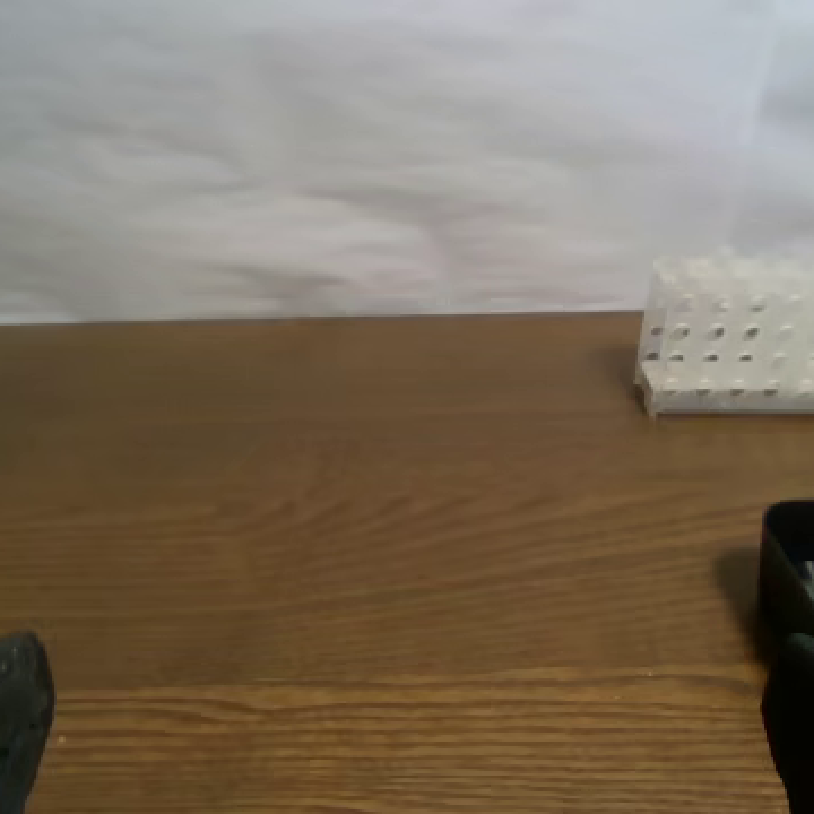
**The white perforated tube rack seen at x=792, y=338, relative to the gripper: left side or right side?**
Right

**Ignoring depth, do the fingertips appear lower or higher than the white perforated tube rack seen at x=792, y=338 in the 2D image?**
Lower

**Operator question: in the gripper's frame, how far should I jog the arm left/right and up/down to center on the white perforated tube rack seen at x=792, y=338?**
Right by 23.4 cm; down by 8.9 cm

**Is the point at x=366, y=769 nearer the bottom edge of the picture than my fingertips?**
Yes

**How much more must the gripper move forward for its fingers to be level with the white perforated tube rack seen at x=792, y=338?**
About 36.7 cm

